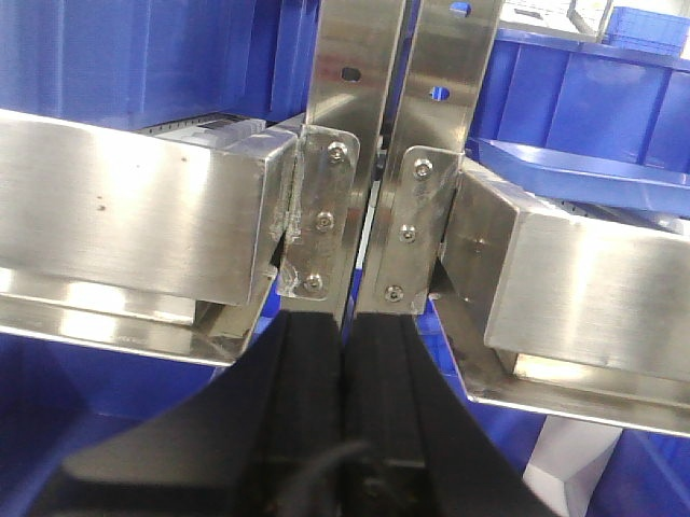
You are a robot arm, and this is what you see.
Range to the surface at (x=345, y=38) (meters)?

Roughly 0.331 m from the viewpoint.

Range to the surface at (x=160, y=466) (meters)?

Roughly 0.059 m from the viewpoint.

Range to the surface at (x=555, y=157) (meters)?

Roughly 0.543 m from the viewpoint.

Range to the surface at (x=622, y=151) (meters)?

Roughly 0.730 m from the viewpoint.

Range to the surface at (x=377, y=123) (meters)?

Roughly 0.345 m from the viewpoint.

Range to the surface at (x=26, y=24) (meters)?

Roughly 0.267 m from the viewpoint.

